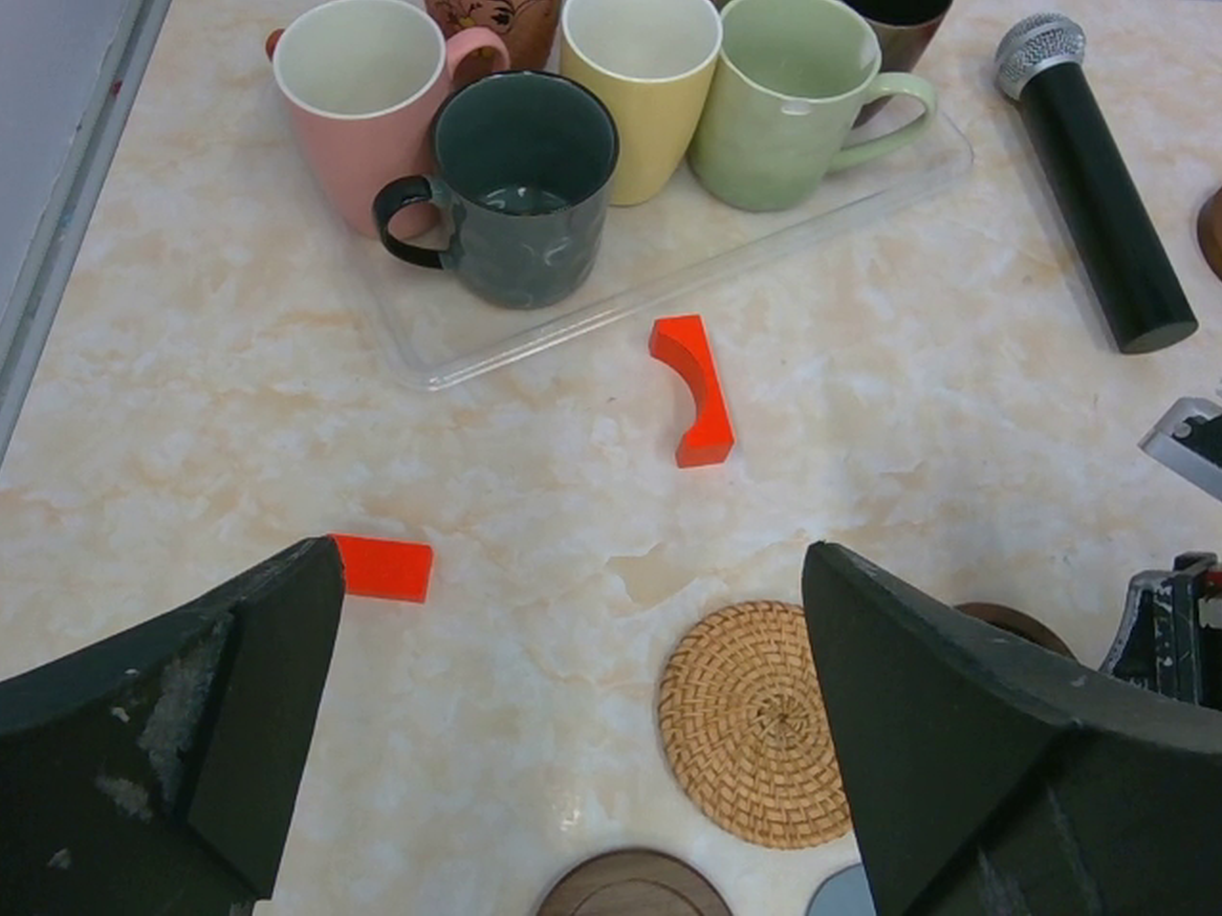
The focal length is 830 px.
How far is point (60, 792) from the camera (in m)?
0.069
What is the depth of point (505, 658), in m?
0.381
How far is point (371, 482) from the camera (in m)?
0.413
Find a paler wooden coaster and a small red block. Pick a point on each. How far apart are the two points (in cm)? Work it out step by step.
Paler wooden coaster: at (741, 697), depth ≈ 37.3 cm
Small red block: at (387, 563), depth ≈ 38.4 cm
Offset in the image plane ≈ 17.2 cm
Depth offset = 38.4 − 37.3 = 1.1 cm
Straight-line distance = √(offset in the image plane² + depth offset²) = √(17.2² + 1.1²) = 17.2 cm
